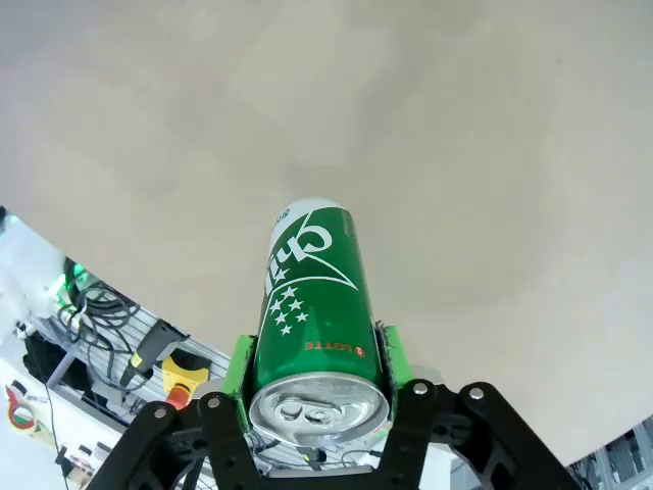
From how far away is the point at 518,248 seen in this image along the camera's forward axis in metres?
0.274

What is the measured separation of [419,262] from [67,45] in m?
0.352

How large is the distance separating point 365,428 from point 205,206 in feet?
0.732

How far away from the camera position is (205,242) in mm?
306

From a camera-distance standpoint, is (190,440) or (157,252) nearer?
(190,440)

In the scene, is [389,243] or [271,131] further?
[389,243]

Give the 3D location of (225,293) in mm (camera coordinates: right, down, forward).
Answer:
(-94, 38, 336)

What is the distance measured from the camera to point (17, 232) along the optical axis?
1.389 ft

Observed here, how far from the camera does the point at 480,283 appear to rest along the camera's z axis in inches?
11.74

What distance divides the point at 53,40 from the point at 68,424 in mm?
933

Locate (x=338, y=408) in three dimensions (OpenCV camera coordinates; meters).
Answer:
(0.004, 0.052, 0.115)

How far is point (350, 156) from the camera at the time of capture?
0.251m

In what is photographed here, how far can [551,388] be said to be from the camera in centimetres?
37.3

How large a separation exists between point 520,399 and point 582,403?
11.4cm

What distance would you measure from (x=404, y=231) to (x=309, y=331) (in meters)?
0.178

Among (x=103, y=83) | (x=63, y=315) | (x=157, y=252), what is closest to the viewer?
(x=103, y=83)

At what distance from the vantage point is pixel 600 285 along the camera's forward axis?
0.283 meters

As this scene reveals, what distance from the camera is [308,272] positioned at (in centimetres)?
14.5

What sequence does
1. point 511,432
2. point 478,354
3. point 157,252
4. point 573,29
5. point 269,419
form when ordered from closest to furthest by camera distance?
point 511,432 → point 269,419 → point 573,29 → point 157,252 → point 478,354

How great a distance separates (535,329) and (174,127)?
1.226ft

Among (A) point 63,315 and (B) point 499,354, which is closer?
(B) point 499,354

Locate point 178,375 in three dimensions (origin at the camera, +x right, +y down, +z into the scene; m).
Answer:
(-0.255, 0.210, 0.574)

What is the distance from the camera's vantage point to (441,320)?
32.6 cm
